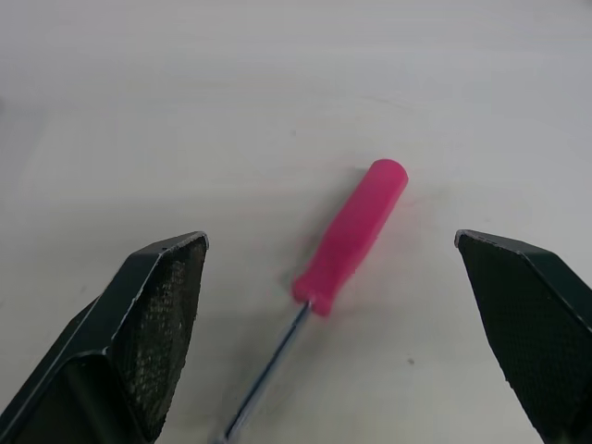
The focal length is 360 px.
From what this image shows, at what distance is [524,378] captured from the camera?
0.237ft

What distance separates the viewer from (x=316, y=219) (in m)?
0.18

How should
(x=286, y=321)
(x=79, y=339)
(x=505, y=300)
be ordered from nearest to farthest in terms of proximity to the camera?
(x=79, y=339), (x=505, y=300), (x=286, y=321)

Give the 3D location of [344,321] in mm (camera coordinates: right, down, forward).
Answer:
(20, 39, 142)

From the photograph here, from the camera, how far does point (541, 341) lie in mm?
67

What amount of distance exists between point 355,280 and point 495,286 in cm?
7.7

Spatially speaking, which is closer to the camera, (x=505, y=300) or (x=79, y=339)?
(x=79, y=339)

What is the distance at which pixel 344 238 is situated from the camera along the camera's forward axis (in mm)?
162

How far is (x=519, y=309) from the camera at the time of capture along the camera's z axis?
0.241ft

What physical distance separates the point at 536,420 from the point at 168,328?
74 millimetres

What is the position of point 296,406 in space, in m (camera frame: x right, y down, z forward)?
(0.001, 0.061, 0.119)

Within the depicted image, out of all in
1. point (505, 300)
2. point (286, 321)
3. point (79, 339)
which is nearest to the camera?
point (79, 339)

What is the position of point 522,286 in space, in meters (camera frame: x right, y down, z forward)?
(0.046, 0.013, 0.072)

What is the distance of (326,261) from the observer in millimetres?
156

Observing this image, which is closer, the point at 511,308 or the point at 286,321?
the point at 511,308

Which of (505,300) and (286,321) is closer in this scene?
(505,300)

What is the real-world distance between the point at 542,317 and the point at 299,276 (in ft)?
0.33

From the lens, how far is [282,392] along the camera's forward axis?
123mm

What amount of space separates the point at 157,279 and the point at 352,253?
0.339 ft

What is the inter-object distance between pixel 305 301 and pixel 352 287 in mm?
21

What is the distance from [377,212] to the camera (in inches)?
6.76

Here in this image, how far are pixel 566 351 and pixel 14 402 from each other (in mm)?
87

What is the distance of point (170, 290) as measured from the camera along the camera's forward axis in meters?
0.07
